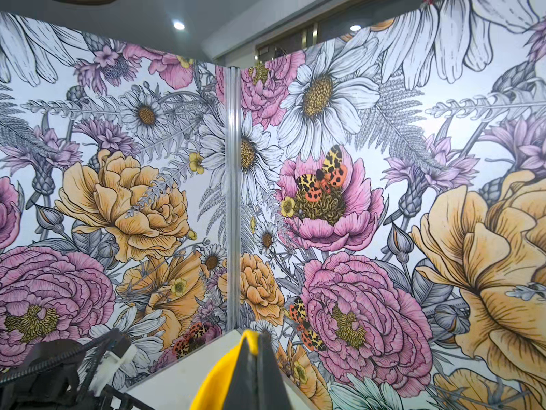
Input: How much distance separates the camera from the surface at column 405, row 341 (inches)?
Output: 19.6in
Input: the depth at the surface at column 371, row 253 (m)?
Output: 0.532m
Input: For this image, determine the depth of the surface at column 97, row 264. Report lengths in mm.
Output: 598mm
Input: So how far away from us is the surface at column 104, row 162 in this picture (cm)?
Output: 57.1cm
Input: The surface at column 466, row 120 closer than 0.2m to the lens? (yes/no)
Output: No
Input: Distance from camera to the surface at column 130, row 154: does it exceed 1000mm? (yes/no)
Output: No
